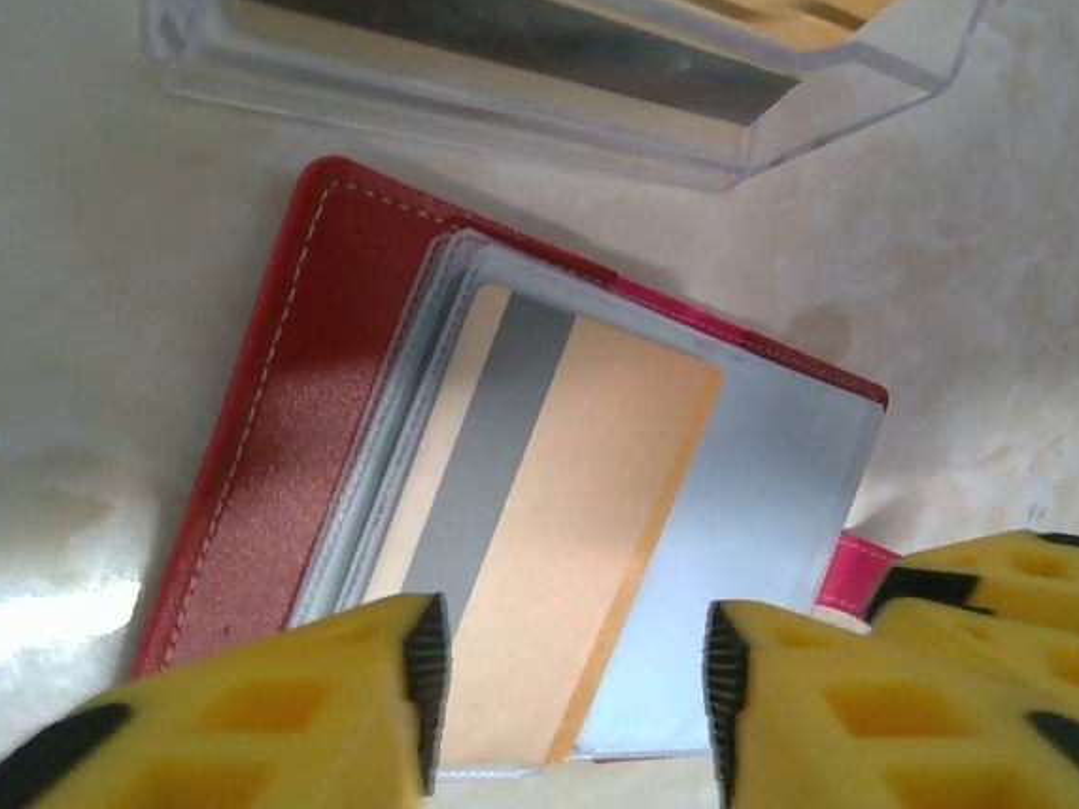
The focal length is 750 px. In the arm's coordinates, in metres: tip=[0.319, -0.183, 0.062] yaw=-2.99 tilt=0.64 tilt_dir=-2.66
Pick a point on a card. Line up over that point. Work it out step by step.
Card: pixel (565, 507)
Spot straight below the gripper: (450, 522)
Gap right in the image ≈ 0.022 m
Gap up in the image ≈ -0.002 m
Image right, in the arm's axes = (cos(yaw), sin(yaw)) = (cos(-2.99), sin(-2.99)) = (-0.989, -0.151)
Image up, in the arm's axes = (-sin(yaw), cos(yaw)) = (0.151, -0.989)
Move = gap right * image right + gap up * image up = 0.022 * (-0.989, -0.151) + (-0.002) * (0.151, -0.989) = (-0.022, -0.001) m
New position = tip + move = (0.319, -0.183) + (-0.022, -0.001) = (0.297, -0.184) m
Length of the move = sqrt((-0.022)^2 + (-0.001)^2) = 0.022 m
Lined up before the move (within 0.02 m)? 0.022 >= 0.02, so no
